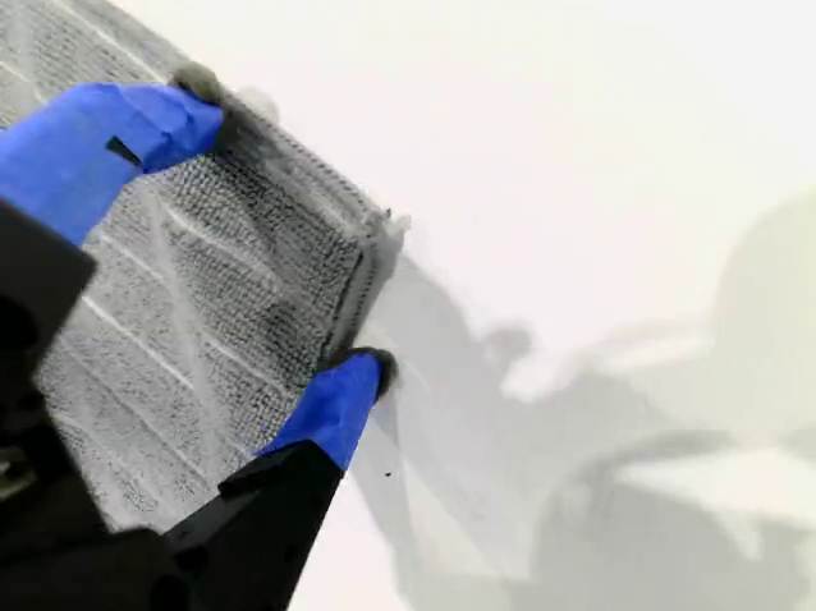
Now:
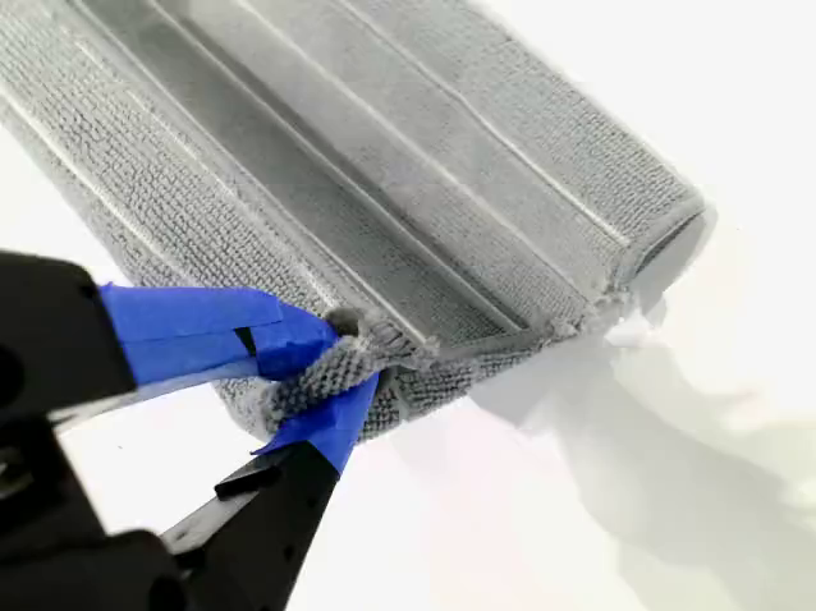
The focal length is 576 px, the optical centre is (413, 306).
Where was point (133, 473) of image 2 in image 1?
out of view
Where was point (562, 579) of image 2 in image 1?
out of view
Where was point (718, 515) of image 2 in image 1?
out of view
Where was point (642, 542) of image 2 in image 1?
out of view
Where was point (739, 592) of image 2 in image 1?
out of view
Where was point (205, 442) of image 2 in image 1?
out of view
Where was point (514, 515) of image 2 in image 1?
out of view
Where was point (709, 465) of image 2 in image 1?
out of view
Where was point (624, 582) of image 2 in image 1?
out of view
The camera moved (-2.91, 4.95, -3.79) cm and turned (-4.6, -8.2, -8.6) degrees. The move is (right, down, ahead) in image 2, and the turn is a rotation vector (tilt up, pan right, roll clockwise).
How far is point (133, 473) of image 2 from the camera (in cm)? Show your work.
In image 1: out of view, so can't triangulate
Depth ≈ 29.8 cm
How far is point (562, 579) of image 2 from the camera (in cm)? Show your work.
In image 1: out of view, so can't triangulate
Depth ≈ 21.6 cm
